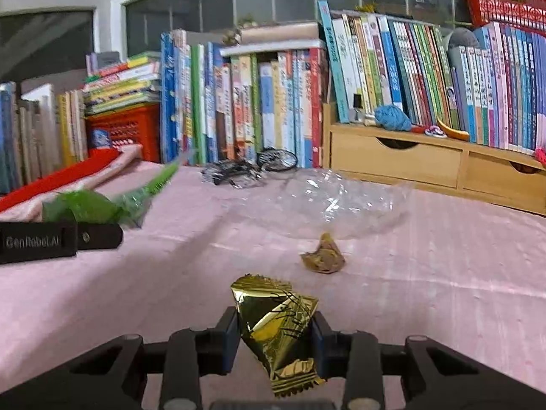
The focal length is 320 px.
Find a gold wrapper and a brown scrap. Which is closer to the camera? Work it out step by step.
Gold wrapper: at (277, 326), depth ≈ 12.5 cm
Brown scrap: at (322, 258), depth ≈ 28.2 cm
Compare the depths: 12.5 < 28.2
Closer: gold wrapper
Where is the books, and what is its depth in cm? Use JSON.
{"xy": [277, 97], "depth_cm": 57.5}
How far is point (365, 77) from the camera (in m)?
0.51
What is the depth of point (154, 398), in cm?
16.9
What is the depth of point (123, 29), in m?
0.79
